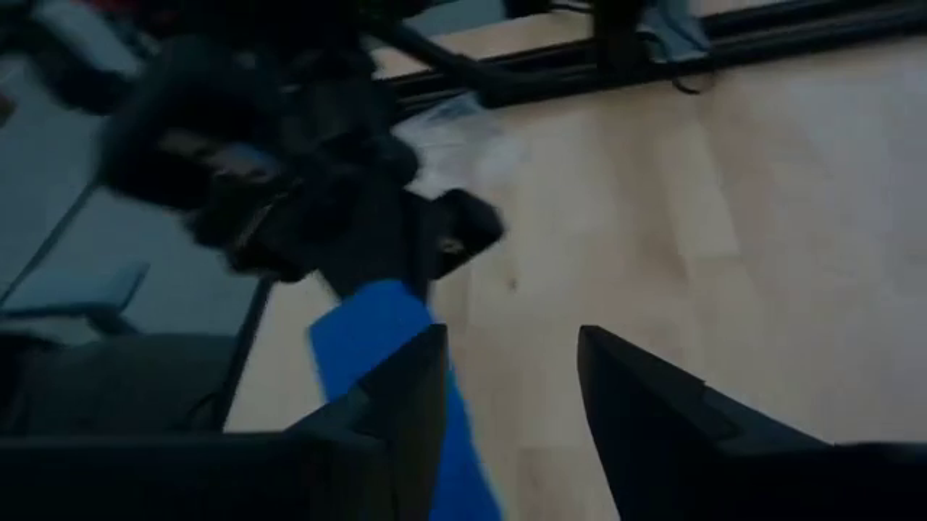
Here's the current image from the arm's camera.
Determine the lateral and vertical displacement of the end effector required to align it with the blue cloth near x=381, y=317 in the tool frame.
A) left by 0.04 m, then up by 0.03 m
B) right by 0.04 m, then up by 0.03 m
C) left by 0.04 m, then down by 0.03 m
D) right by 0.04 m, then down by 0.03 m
C

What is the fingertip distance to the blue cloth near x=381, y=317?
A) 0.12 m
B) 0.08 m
B

